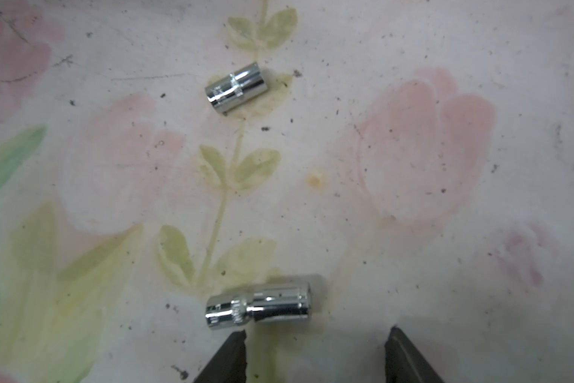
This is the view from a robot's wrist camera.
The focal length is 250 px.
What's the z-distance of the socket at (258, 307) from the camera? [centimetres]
10.1 centimetres
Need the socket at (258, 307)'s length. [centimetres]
4.4 centimetres
